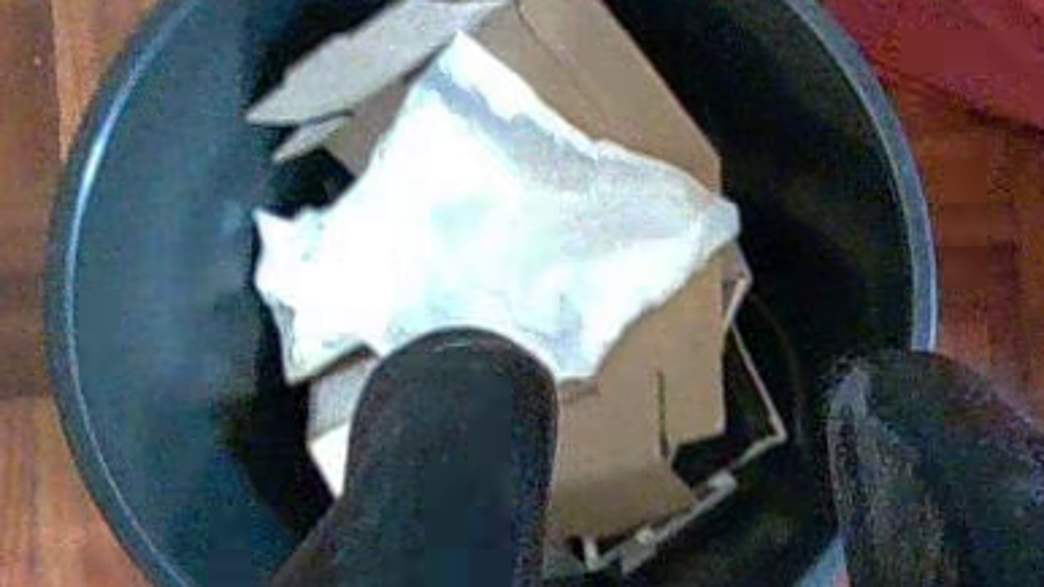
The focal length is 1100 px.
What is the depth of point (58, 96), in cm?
65.3
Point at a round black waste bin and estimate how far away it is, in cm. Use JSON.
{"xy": [182, 412], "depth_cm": 43.9}
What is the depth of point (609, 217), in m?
0.470
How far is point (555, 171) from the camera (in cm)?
48.0
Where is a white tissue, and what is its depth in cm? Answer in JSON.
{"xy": [517, 225], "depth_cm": 48.6}
